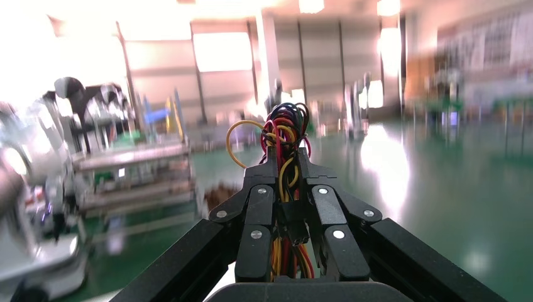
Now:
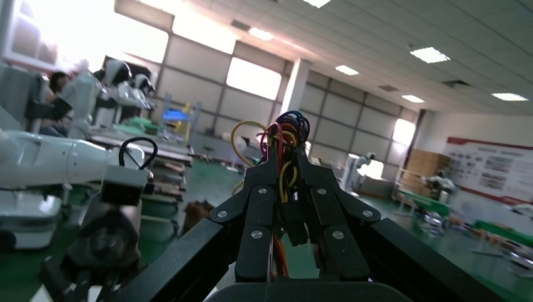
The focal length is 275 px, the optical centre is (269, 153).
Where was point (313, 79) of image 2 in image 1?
[281, 25]
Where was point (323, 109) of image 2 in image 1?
[302, 52]
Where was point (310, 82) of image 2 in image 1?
[280, 29]
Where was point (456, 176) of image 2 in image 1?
[459, 63]
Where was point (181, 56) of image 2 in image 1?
[142, 57]
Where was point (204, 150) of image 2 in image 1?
[204, 138]
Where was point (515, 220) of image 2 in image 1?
out of view
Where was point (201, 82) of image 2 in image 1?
[172, 74]
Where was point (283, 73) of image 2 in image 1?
[249, 32]
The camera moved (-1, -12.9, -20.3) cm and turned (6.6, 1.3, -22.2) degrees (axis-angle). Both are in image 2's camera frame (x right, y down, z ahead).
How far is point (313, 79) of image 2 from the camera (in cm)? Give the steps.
Same point in image 1: (281, 25)
Lens distortion: small
With the camera's turn undone = (281, 25) rotated by (-6.6, -1.3, 22.2) degrees = (314, 73)
Parallax in y = 73 - 79 = -6 px, too small to triangulate
Depth by eye ~ 874.2 cm
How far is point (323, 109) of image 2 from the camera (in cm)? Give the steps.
Same point in image 1: (302, 52)
Lens distortion: small
With the camera's turn undone = (302, 52) rotated by (-6.6, -1.3, 22.2) degrees = (323, 104)
Parallax in y = 104 - 109 = -5 px, too small to triangulate
Depth by eye ~ 893.9 cm
